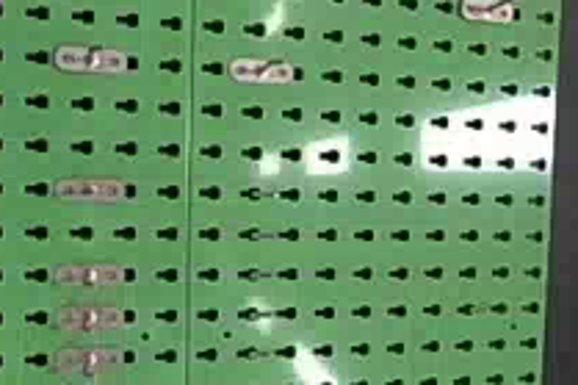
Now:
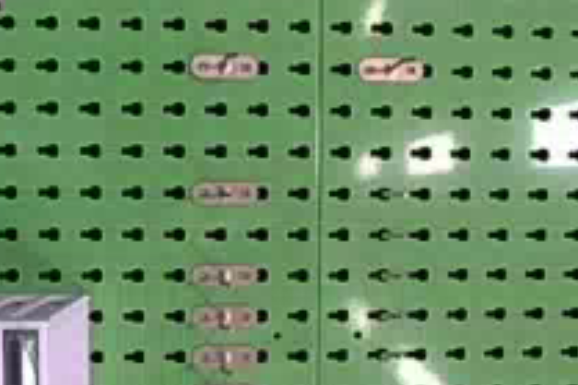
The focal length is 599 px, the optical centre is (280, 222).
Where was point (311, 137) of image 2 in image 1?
[181, 135]
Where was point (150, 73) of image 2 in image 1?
[11, 62]
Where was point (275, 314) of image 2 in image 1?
[142, 314]
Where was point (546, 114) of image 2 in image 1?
[409, 121]
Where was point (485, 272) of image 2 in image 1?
[351, 272]
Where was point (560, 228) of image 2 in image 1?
[421, 229]
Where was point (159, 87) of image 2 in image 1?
[20, 77]
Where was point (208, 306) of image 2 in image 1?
[72, 306]
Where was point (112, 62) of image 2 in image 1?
out of view
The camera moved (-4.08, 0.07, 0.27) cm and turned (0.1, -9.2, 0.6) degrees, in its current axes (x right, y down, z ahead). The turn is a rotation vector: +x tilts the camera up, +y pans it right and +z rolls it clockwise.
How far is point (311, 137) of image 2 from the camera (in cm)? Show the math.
Match in image 1: (181, 135)
Lens distortion: small
Corrected for the turn = (181, 135) rotated by (-0.1, 9.2, -0.6) degrees = (277, 138)
Disparity in x = 277 − 311 = -34 px
Pixels from centre = 277 − 280 = -3 px
Depth = (focal length × move right − pixels from centre × move ahead) ÷ disparity = (599 × (-4.08) − (-3) × 0.27) ÷ (-34) = (-2443.92 − (-0.81)) ÷ (-34) = -2443.11 ÷ (-34) = 71.9 cm
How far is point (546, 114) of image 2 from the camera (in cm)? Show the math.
Match in image 1: (409, 121)
Lens distortion: small
Corrected for the turn = (409, 121) rotated by (-0.1, 9.2, -0.6) degrees = (513, 115)
Disparity in x = 513 − 546 = -33 px
Pixels from centre = 513 − 280 = 233 px
Depth = (focal length × move right − pixels from centre × move ahead) ÷ disparity = (599 × (-4.08) − 233 × 0.27) ÷ (-33) = (-2443.92 − 62.91) ÷ (-33) = -2506.83 ÷ (-33) = 76.0 cm
